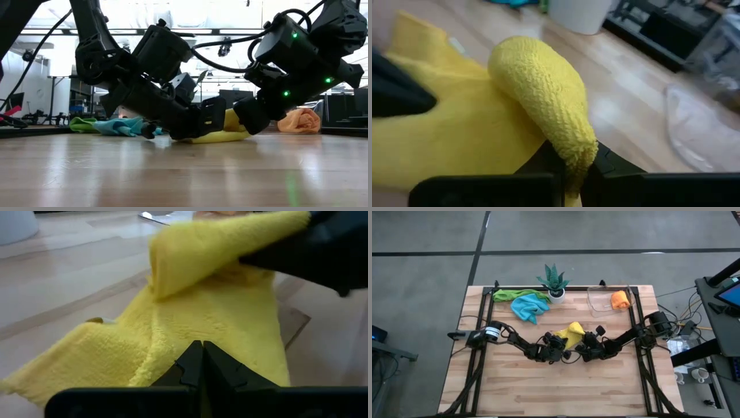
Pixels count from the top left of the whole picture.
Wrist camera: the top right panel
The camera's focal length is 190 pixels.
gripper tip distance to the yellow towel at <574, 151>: 3.7 centimetres
